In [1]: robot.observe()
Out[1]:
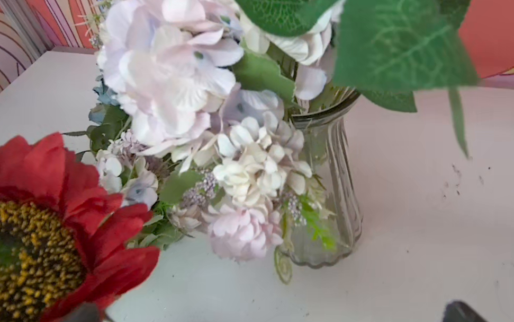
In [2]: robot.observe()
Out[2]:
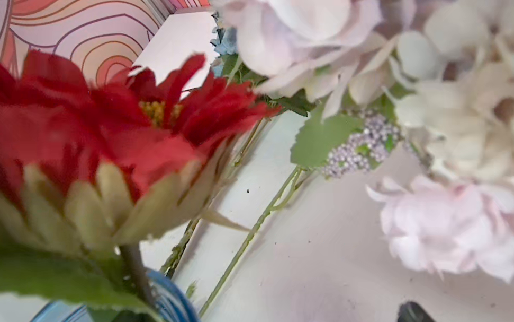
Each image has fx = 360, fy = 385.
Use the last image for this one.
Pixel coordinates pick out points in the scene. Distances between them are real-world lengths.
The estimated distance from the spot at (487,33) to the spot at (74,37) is 31 inches.
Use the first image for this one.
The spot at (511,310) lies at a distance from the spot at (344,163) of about 8 inches.
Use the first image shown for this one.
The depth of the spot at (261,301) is 15 inches.
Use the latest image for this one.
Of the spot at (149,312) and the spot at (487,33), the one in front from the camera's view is the spot at (487,33).
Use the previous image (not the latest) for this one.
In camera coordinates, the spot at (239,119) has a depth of 6 inches.
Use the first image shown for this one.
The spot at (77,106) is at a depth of 25 inches.
